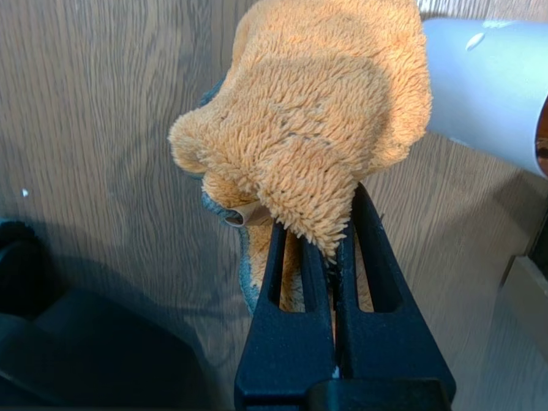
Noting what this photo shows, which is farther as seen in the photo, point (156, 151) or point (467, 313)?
point (467, 313)

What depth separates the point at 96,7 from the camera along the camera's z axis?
363 millimetres

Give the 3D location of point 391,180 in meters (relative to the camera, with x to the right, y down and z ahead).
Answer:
(0.127, -0.028, 0.422)

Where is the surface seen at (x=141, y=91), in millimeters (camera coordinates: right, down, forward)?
(-134, -115, 396)

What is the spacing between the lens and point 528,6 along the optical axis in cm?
34.0

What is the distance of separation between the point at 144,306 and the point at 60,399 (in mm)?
207

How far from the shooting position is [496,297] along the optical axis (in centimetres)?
49.1

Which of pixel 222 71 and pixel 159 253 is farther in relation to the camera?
pixel 159 253

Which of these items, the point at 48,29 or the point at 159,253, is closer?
the point at 48,29

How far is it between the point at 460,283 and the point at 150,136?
406 millimetres

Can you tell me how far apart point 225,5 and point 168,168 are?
17.6cm

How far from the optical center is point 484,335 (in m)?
0.519

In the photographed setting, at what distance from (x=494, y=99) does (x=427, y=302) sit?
362 mm

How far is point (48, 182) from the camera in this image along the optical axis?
448mm

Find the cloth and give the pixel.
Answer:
(314,109)

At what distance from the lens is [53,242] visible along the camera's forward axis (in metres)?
0.485

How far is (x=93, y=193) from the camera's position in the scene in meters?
0.451

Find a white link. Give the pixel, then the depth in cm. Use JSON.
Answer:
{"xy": [485, 86], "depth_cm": 19.7}

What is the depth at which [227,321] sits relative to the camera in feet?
1.718
